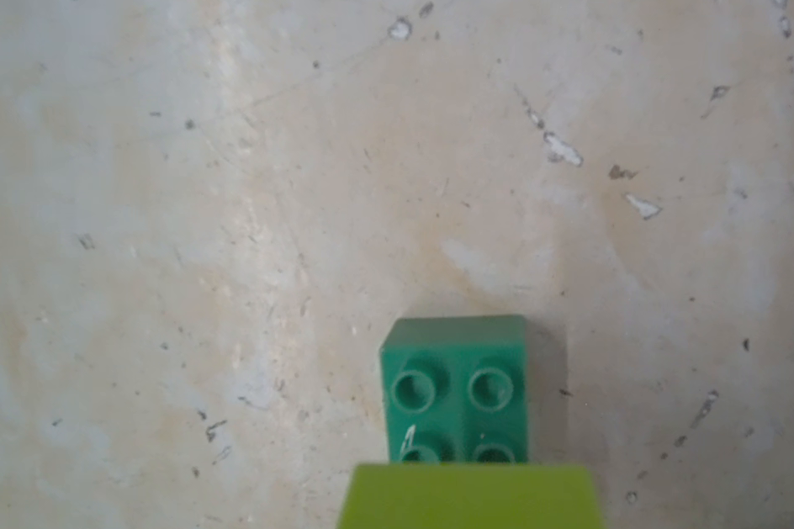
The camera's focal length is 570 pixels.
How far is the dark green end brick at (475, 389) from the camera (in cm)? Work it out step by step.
Actual span ≈ 3.1 cm
Edge pixels: (382, 391), (527, 389)
Span in the image = √((527 - 382)² + (391 - 389)²) = 145 px
Depth = focal length · actual span / span in the image = 570 · 3.1 / 145 = 12.2 cm
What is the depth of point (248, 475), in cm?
15.2
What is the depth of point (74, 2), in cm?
12.7
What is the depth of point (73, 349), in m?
0.148
